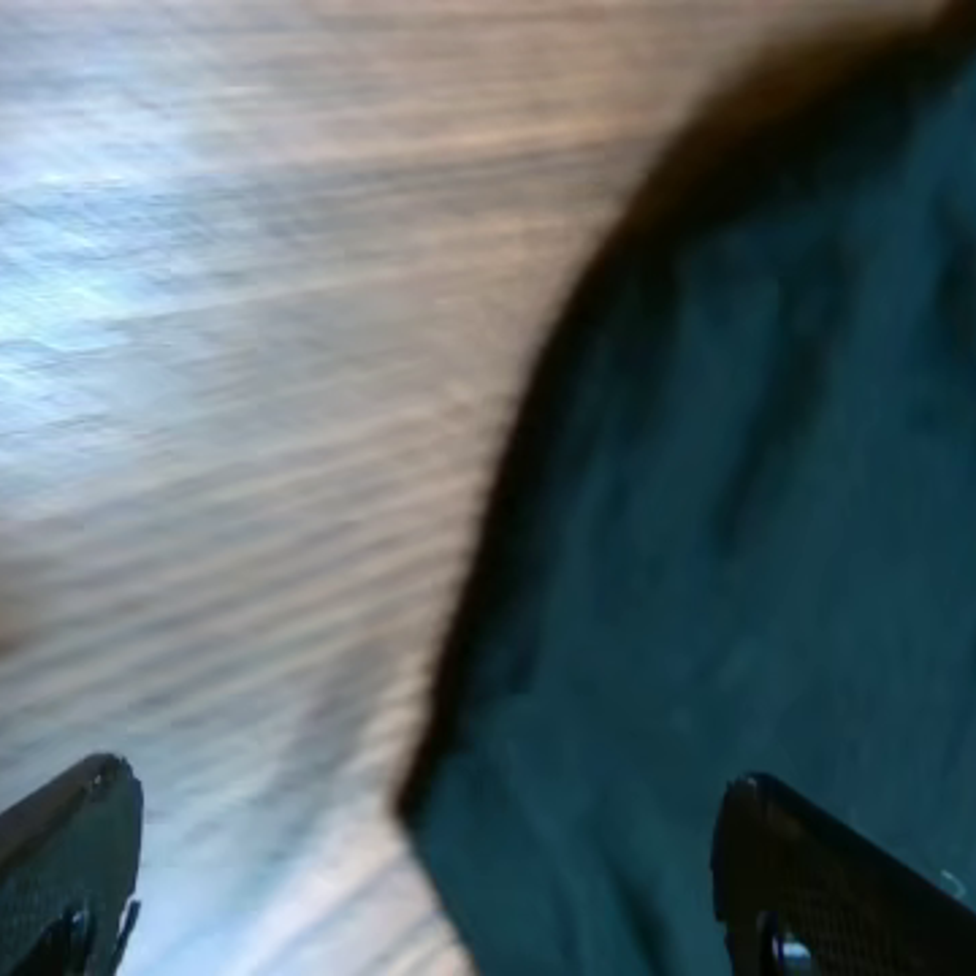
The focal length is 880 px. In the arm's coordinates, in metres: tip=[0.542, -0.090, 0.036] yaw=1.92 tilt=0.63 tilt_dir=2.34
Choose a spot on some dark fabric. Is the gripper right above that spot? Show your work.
Dark fabric: pixel (885, 567)
Spot straight below the gripper: (273, 669)
Offset right in the image ≈ 0.164 m
Offset up in the image ≈ -0.010 m (as if seen from straight overhead; perspective puts the point's pixel above the landing spot)
Image right, in the arm's axes = (cos(yaw), sin(yaw)) = (cos(1.92), sin(1.92)) = (-0.342, 0.940)
Image up, in the arm's axes = (-sin(yaw), cos(yaw)) = (-0.940, -0.342)
Move = offset right × image right + offset up × image up = 0.164 × (-0.342, 0.940) + (-0.010) × (-0.940, -0.342) = (-0.047, 0.158) m
New position = tip + move = (0.542, -0.090) + (-0.047, 0.158) = (0.495, 0.068) m
Distance to move = √((-0.047)² + 0.158²) = 0.165 m
Lined up (within 0.02 m)? 0.165 ≥ 0.02, so no
